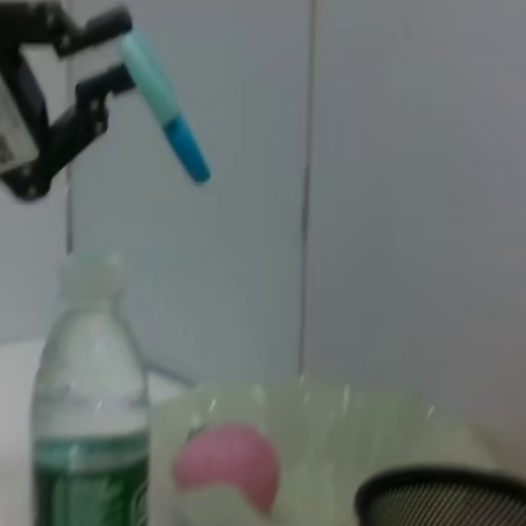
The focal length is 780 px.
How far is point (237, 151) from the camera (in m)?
0.672
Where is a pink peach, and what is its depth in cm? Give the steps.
Position in the image: (231, 464)
Endpoints: (183, 448), (279, 475)
Span in the image = sqrt((279 - 183)^2 + (475 - 448)^2) = 100 px
Physical span ≈ 5.9 cm
Distance from the camera = focal length * physical span / span in the image = 780 * 5.9 / 100 = 46.0 cm
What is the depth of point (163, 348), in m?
0.788
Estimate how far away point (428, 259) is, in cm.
52.0
